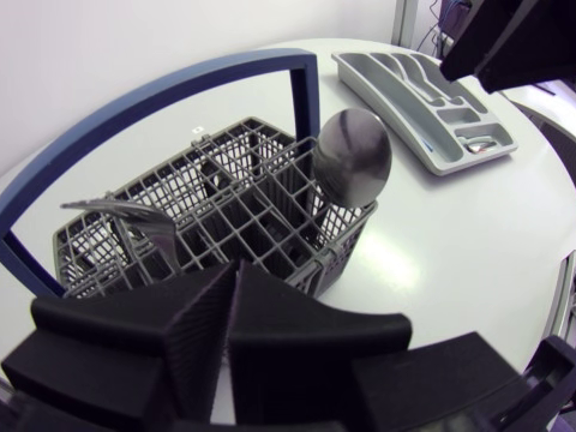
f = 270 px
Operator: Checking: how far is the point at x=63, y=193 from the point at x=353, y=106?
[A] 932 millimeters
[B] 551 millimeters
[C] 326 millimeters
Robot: B
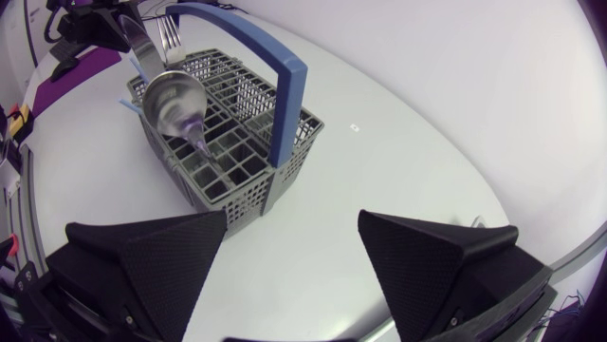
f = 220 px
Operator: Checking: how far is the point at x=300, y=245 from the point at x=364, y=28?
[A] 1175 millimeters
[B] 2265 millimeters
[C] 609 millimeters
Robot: C
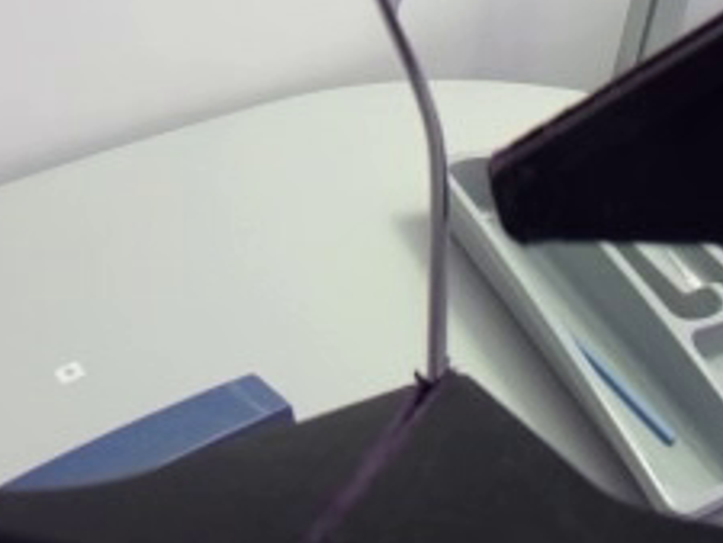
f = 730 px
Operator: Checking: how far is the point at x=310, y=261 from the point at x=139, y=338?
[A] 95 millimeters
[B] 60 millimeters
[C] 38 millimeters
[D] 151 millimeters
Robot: D
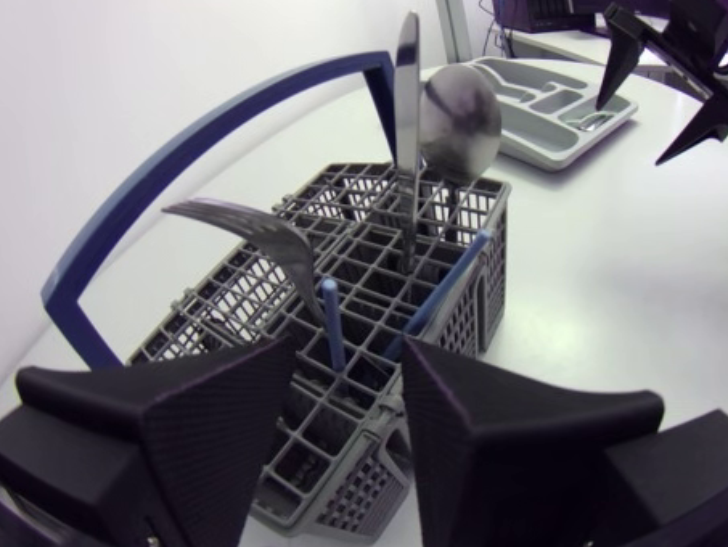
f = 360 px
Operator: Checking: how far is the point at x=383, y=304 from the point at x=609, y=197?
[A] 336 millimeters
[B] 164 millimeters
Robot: A
